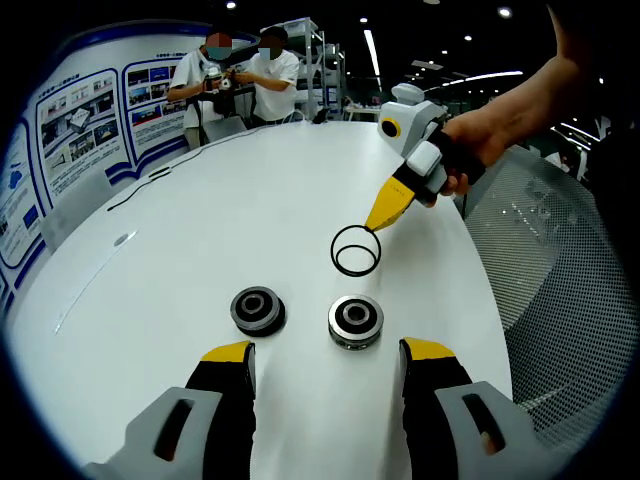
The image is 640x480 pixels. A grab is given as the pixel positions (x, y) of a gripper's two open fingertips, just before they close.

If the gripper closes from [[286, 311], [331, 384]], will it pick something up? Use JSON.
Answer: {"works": false, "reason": "finger_hits_object"}

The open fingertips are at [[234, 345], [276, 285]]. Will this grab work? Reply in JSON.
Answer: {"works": true}

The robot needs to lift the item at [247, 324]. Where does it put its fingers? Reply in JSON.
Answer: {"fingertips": [[225, 330], [293, 298]]}

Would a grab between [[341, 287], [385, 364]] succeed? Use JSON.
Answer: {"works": true}

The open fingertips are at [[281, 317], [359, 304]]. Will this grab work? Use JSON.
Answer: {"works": false, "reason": "finger_hits_object"}

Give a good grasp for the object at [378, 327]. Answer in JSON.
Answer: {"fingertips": [[315, 318], [394, 329]]}

